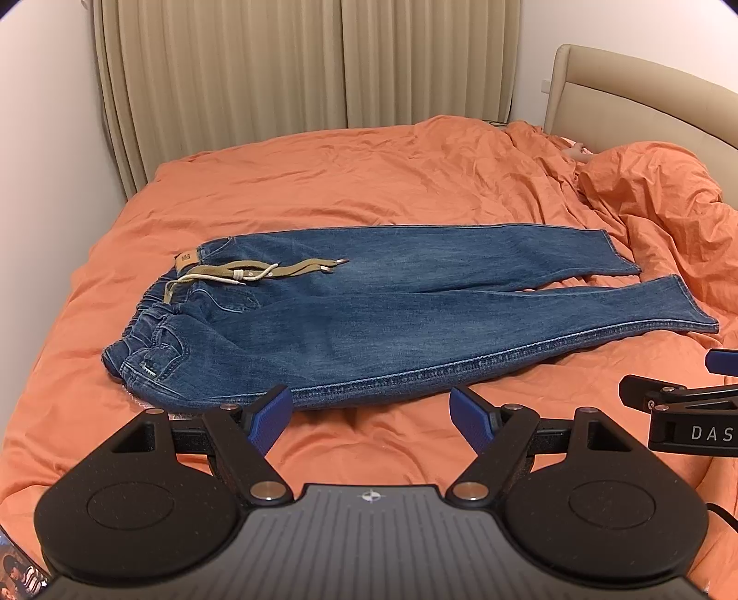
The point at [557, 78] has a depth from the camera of 54.0 inches.
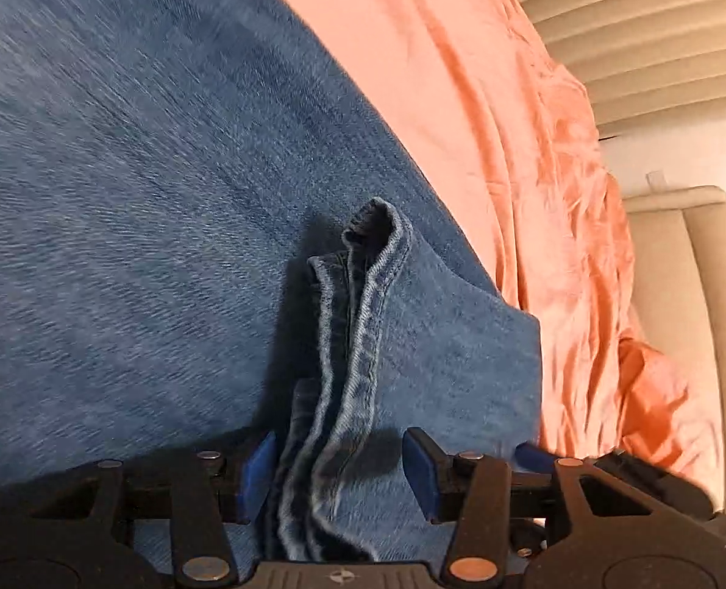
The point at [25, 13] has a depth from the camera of 3.1 inches.
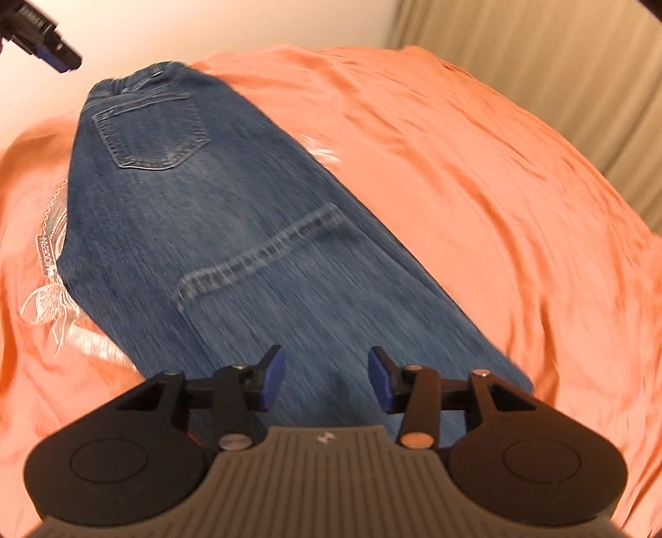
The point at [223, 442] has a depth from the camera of 2.2 inches.
